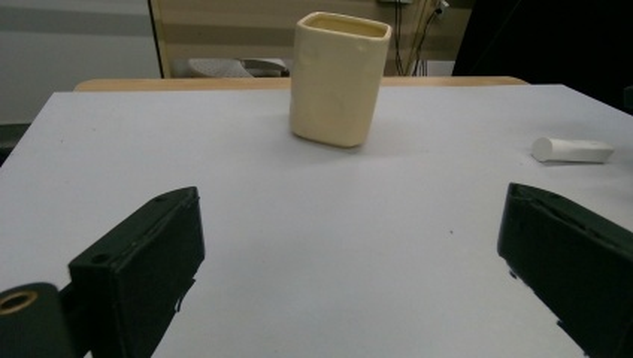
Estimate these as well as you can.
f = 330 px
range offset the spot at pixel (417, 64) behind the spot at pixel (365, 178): 137.4 cm
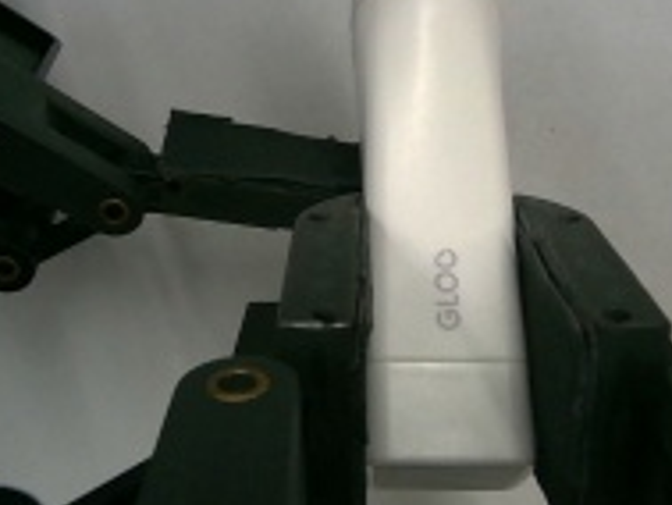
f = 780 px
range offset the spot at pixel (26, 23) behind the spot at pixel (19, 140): 2.3 cm
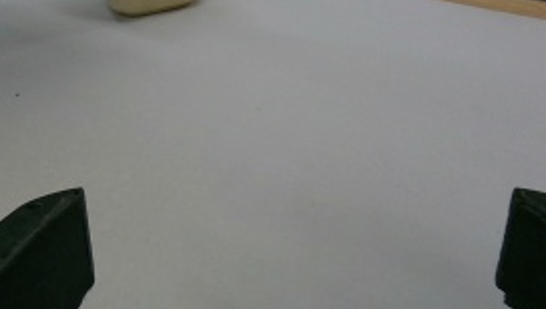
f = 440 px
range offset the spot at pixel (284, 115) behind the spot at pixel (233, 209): 5.7 cm
